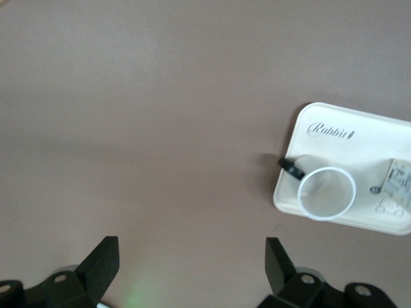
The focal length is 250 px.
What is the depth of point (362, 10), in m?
0.41
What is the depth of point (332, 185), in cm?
47.2
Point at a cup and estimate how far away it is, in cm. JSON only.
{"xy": [325, 192], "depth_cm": 47.9}
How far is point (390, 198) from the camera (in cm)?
46.6
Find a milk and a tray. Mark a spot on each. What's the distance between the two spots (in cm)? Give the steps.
Milk: at (399, 183), depth ≈ 45.0 cm
Tray: at (359, 131), depth ≈ 46.3 cm
Gap in the image plane ≈ 11.6 cm
Depth gap = 46.3 - 45.0 = 1.3 cm
Straight-line distance = √(gap in the image plane² + depth gap²) = √(11.6² + 1.3²) = 11.7 cm
